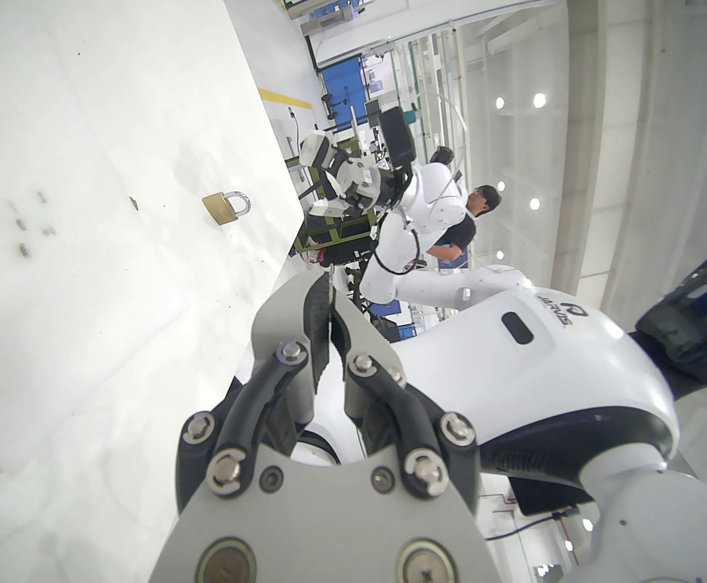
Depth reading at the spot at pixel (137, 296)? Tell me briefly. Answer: The spot at pixel (137, 296) sits about 0.8 ft away.
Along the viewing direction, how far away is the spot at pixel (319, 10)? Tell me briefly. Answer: It's 13.5 ft away.
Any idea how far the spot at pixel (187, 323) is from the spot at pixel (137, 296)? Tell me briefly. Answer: It comes to 0.2 ft.
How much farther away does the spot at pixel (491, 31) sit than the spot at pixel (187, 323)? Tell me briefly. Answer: Looks like 11.5 ft.
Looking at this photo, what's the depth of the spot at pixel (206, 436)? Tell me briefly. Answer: It's roughly 0.2 ft from the lens.
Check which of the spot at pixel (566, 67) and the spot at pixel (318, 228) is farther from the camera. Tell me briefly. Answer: Farther: the spot at pixel (566, 67)
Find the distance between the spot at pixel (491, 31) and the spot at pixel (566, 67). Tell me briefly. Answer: 4.7 ft
